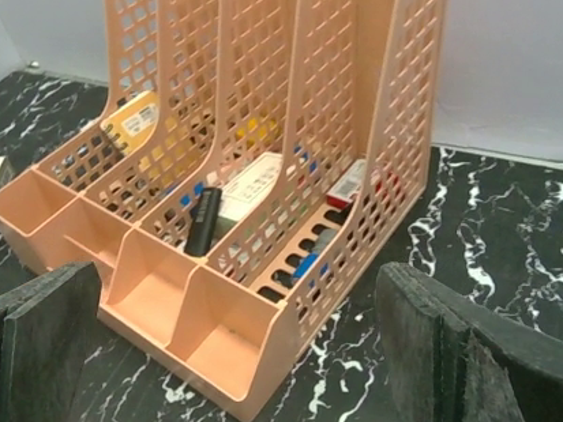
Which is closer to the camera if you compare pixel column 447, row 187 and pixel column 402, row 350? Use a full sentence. Of pixel column 447, row 187 and pixel column 402, row 350, the one in front from the camera's view is pixel column 402, row 350.
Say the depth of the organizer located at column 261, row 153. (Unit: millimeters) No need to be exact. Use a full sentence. The organizer located at column 261, row 153 is at a depth of 590 millimeters.
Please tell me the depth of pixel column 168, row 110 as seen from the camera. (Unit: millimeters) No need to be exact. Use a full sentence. From the viewpoint of this photo, pixel column 168, row 110 is 564 millimeters away.
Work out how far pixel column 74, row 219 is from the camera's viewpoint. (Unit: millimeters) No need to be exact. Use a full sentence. The distance from the camera to pixel column 74, row 219 is 509 millimeters.
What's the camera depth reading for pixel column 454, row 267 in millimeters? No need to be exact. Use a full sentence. Measured from the camera, pixel column 454, row 267 is 512 millimeters away.
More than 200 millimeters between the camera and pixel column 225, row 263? Yes
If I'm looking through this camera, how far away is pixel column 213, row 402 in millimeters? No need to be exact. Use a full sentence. Judging by eye, pixel column 213, row 402 is 439 millimeters from the camera.
